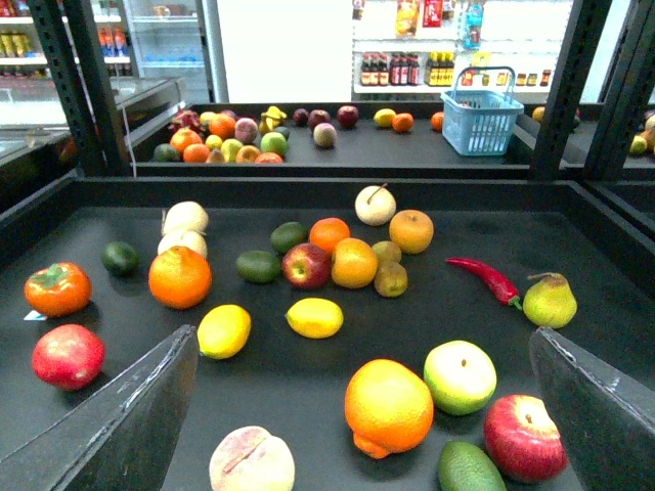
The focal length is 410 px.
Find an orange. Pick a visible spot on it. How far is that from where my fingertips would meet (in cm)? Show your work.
Where the fingertips would meet: at (359, 342), depth ~ 10.0 cm
Orange: at (390, 408), depth ~ 43.4 cm
Ahead = object depth - fingertip depth = 43.4 - 10.0 = 33.4 cm
Right of the fingertips ~ 5.9 cm
Down from the fingertips ~ 14.6 cm
Distance = sqrt(ahead**2 + right**2 + down**2) = sqrt(33.4**2 + 5.9**2 + 14.6**2) = 36.9 cm
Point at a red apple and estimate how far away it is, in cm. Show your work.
Location: (69, 353)
Edges: (57, 386), (81, 326)
Apparent span = sqrt((81 - 57)**2 + (386 - 326)**2) = 65 px
True span ~ 7.9 cm
Distance = focal length * true span / apparent span = 410 * 7.9 / 65 = 49.8 cm
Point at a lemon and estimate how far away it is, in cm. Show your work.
Location: (223, 329)
Edges: (224, 305), (224, 358)
Apparent span = 358 - 305 = 53 px
True span ~ 8.2 cm
Distance = focal length * true span / apparent span = 410 * 8.2 / 53 = 63.4 cm
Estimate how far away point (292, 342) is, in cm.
63.8
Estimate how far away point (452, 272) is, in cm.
79.7
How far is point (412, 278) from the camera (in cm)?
78.2
